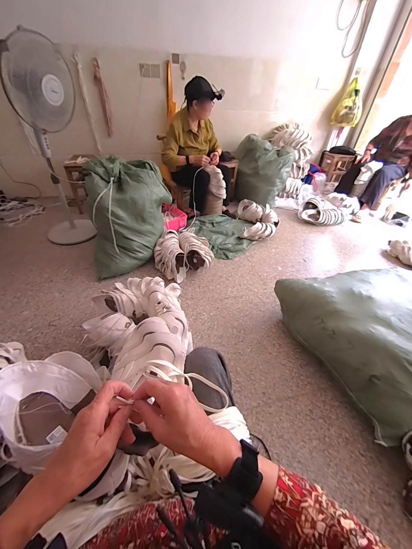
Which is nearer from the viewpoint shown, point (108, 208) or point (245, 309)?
point (108, 208)

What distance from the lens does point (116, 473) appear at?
0.399 meters

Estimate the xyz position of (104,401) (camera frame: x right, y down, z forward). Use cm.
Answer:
(-13.3, 16.7, 29.6)

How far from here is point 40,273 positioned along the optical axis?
1364mm

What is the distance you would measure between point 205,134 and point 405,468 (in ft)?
6.979

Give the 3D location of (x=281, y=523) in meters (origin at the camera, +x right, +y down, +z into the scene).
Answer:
(0.084, 0.275, 0.248)

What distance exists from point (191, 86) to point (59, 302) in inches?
63.33

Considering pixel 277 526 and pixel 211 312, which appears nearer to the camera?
pixel 277 526

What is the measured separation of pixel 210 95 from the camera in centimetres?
153.8

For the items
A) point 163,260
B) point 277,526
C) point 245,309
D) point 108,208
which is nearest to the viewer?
point 277,526

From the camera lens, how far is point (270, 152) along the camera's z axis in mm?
2080

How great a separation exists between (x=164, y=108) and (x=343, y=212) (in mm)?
1861

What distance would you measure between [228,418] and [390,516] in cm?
71.2

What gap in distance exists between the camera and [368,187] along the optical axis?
7.219 feet

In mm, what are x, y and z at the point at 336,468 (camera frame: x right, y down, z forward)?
(443, 661, 764)

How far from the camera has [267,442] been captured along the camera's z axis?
32.03 inches

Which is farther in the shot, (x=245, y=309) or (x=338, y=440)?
(x=245, y=309)

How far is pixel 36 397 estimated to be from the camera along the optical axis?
1.322ft

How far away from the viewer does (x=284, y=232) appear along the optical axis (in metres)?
1.935

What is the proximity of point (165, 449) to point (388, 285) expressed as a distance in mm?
1141

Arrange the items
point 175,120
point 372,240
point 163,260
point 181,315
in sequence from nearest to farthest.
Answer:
1. point 181,315
2. point 163,260
3. point 175,120
4. point 372,240

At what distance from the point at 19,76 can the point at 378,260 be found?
2.428m

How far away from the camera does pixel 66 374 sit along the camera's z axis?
44.3 centimetres
